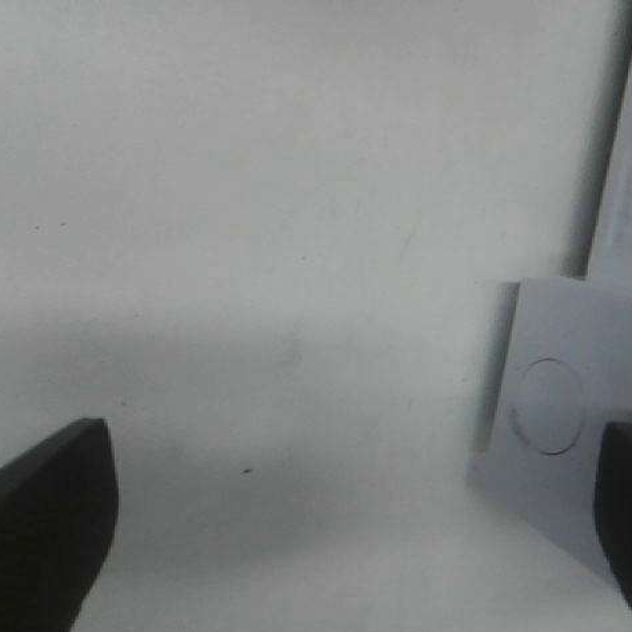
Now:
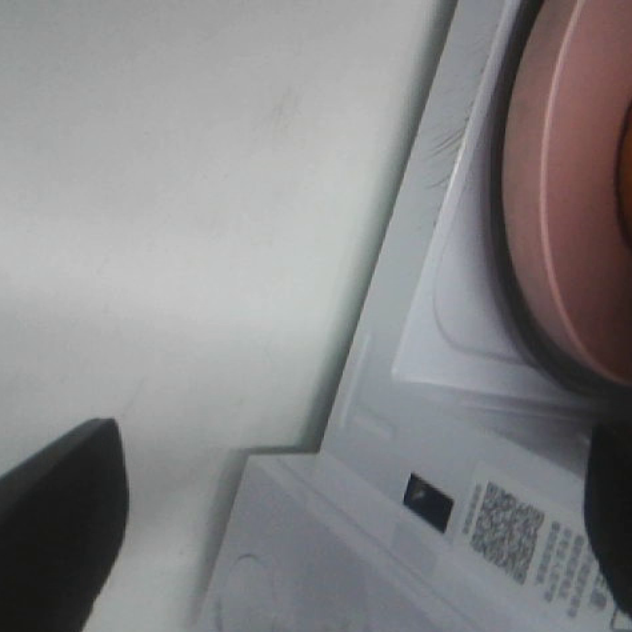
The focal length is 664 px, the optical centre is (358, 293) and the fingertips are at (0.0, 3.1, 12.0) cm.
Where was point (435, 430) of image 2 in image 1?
out of view
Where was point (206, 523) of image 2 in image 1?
[482, 352]
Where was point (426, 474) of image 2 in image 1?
out of view
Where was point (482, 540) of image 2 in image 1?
out of view
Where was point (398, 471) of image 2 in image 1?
out of view
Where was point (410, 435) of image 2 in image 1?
out of view
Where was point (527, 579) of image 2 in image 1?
out of view
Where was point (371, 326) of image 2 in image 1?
[631, 140]
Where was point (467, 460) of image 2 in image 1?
out of view
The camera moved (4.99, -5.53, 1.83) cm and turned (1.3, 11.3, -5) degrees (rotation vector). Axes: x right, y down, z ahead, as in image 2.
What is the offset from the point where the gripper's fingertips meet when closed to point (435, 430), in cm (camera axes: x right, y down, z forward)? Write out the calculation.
Match in image 1: out of view, so can't triangulate
Depth by eye ≈ 20.8 cm
Right of the camera = (x - centre x) * depth / focal length = (435 - 358) * 20.8 / 664 = 2.4 cm
Down from the camera = (y - centre y) * depth / focal length = (430 - 293) * 20.8 / 664 = 4.3 cm
From the fingertips = (right, down, depth) - fingertips = (2.4, 4.3, 20.8) - (0.0, 3.1, 12.0) = (2.4, 1.2, 8.8) cm
Between the fingers? no
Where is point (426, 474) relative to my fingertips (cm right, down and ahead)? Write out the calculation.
Match in image 1: out of view, so can't triangulate
Depth by eye ≈ 20.6 cm
Right of the camera = (x - centre x) * depth / focal length = (426 - 358) * 20.6 / 664 = 2.1 cm
Down from the camera = (y - centre y) * depth / focal length = (474 - 293) * 20.6 / 664 = 5.6 cm
From the fingertips = (right, down, depth) - fingertips = (2.1, 5.6, 20.6) - (0.0, 3.1, 12.0) = (2.1, 2.5, 8.6) cm
Between the fingers? no
